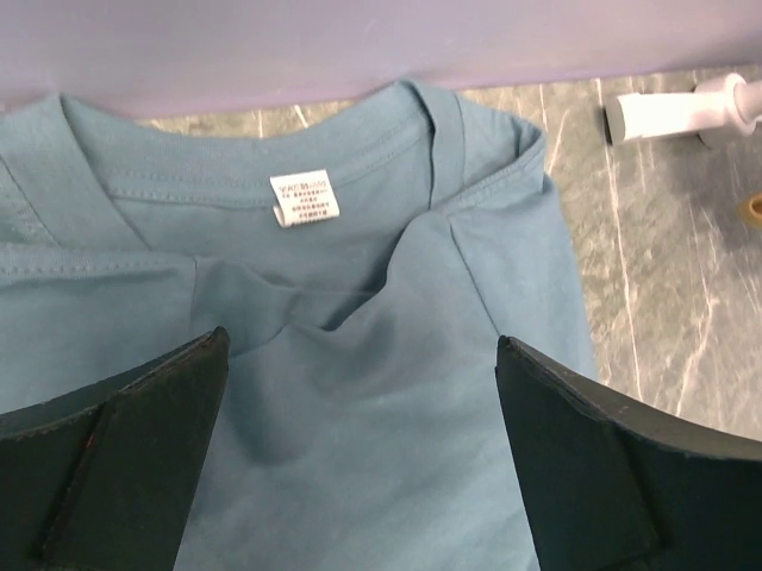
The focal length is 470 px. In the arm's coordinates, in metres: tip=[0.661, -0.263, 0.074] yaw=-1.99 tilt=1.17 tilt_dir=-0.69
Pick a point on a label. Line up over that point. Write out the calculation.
Label: pixel (305, 195)
Spot straight below the gripper: (303, 352)
Error right in the picture ≈ -0.004 m
Error up in the picture ≈ 0.065 m
Picture right, in the arm's axes = (cos(yaw), sin(yaw)) = (cos(-1.99), sin(-1.99)) = (-0.407, -0.913)
Picture up, in the arm's axes = (-sin(yaw), cos(yaw)) = (0.913, -0.407)
Move = error right · picture right + error up · picture up = -0.004 · (-0.407, -0.913) + 0.065 · (0.913, -0.407) = (0.061, -0.023) m
Goal = tip + move = (0.661, -0.263) + (0.061, -0.023) = (0.722, -0.286) m
Length of the move = √(0.061² + (-0.023)²) = 0.065 m
Lined up before moving (within 0.02 m)? 0.065 ≥ 0.02, so no
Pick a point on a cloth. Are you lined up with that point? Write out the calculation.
Cloth: pixel (358, 455)
Spot straight below the gripper: (303, 352)
Error right in the picture ≈ 0.029 m
Error up in the picture ≈ -0.042 m
Picture right, in the arm's axes = (cos(yaw), sin(yaw)) = (cos(-1.99), sin(-1.99)) = (-0.407, -0.913)
Picture up, in the arm's axes = (-sin(yaw), cos(yaw)) = (0.913, -0.407)
Move = error right · picture right + error up · picture up = 0.029 · (-0.407, -0.913) + (-0.042) · (0.913, -0.407) = (-0.050, -0.009) m
Goal = tip + move = (0.661, -0.263) + (-0.050, -0.009) = (0.611, -0.272) m
Length of the move = √((-0.050)² + (-0.009)²) = 0.051 m
Lined up (within 0.02 m)? 0.051 ≥ 0.02, so no
